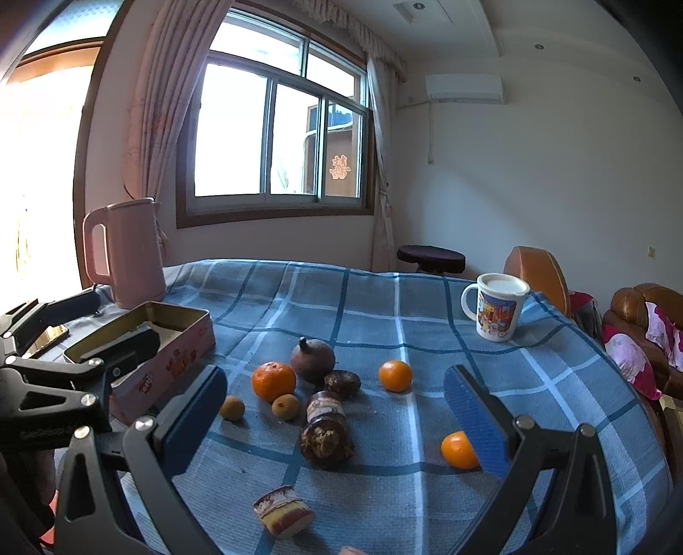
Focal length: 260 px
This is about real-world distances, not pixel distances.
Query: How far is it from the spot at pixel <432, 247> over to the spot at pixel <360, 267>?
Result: 0.74 m
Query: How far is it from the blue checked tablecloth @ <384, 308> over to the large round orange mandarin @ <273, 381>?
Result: 0.29 m
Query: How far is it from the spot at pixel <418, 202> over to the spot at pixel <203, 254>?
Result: 2.13 m
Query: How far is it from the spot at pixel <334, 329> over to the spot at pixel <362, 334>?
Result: 0.05 m
